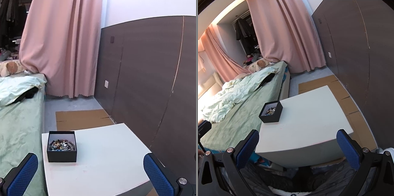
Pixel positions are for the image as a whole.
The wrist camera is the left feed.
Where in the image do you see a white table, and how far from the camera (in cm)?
(101,163), 40.8 cm

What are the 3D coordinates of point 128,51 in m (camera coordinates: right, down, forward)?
(0.309, -0.471, 1.180)

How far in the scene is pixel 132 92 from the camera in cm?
115.7

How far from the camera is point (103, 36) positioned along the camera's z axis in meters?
1.705

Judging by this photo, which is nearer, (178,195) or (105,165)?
(178,195)

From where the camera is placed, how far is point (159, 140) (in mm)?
816

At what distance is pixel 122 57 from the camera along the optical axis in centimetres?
129.7

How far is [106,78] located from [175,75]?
1.047m

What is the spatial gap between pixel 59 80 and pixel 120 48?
971mm

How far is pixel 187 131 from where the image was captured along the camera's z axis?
60.5 centimetres

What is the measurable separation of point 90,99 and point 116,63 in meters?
0.847

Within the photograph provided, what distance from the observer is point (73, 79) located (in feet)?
5.922

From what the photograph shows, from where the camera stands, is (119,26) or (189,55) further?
(119,26)

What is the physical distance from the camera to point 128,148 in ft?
1.615

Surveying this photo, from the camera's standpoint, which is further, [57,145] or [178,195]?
[57,145]

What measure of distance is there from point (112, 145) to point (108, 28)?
1564 millimetres

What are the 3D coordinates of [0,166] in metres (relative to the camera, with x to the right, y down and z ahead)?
(-0.346, 0.228, 0.297)

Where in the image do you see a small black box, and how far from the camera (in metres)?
(62, 147), 0.417 metres

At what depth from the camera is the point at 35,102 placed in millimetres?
811
